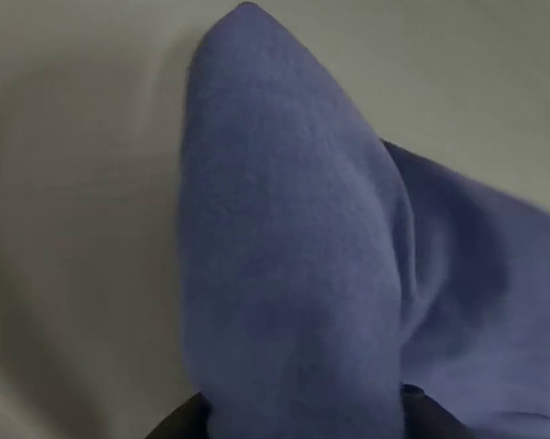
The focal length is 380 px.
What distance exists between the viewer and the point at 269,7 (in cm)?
17.3

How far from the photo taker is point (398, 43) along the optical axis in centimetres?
21.0

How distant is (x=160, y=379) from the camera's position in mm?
117

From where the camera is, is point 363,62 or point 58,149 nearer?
point 58,149

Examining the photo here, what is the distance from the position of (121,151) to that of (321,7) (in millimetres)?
140

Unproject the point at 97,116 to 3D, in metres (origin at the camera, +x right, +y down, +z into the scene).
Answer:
(-0.065, -0.037, 0.124)

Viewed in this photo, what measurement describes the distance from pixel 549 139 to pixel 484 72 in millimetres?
101

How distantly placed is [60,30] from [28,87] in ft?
0.092

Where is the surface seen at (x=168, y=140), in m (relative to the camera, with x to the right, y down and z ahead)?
(-0.041, -0.030, 0.137)

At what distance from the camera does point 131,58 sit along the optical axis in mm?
136

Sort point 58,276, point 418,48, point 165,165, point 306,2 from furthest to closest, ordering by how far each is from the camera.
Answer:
point 418,48 → point 306,2 → point 165,165 → point 58,276

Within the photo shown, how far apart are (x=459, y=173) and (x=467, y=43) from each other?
126 mm

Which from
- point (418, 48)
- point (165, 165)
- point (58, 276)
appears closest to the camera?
point (58, 276)

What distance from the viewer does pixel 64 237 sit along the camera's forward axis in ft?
0.373

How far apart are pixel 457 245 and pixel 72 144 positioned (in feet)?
0.620

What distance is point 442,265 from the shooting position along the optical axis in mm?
183

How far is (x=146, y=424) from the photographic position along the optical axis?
11.1 cm

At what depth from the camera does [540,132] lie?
0.880 ft

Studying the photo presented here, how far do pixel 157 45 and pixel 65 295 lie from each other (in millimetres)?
103

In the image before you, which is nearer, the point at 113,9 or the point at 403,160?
the point at 113,9

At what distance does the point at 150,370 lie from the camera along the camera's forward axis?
11.6 centimetres

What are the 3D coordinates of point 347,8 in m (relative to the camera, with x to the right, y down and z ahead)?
(0.041, -0.127, 0.198)

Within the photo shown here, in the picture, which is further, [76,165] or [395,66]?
[395,66]
